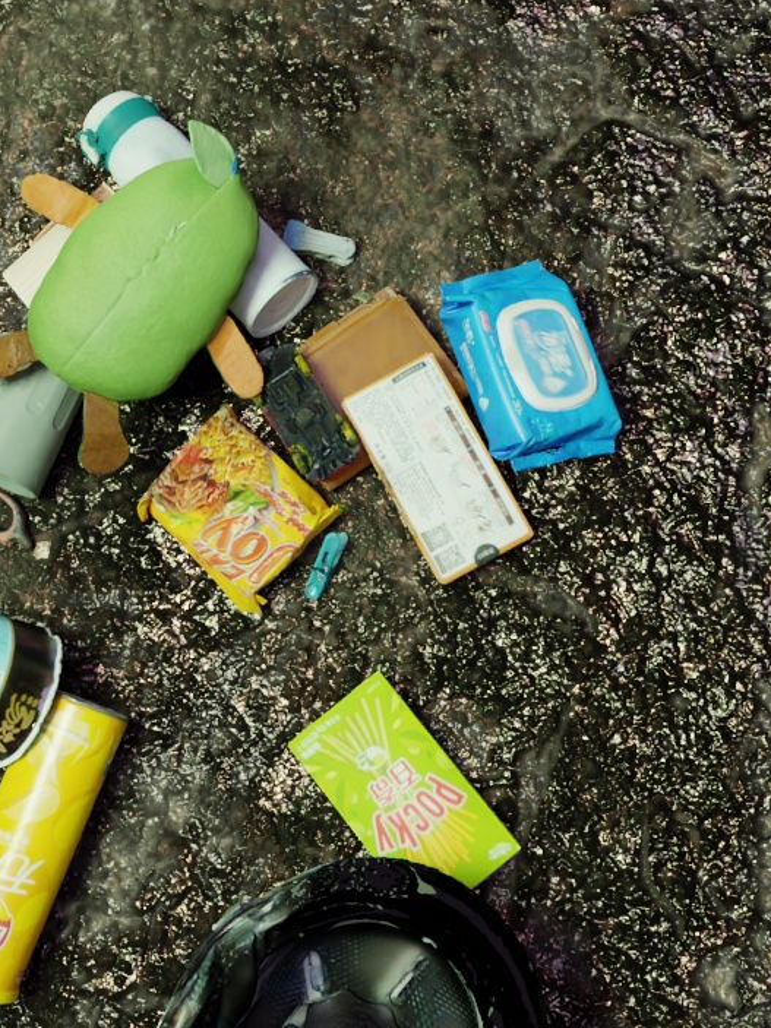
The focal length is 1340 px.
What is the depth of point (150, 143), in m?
1.002
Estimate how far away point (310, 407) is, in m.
0.964
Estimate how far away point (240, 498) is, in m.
0.974
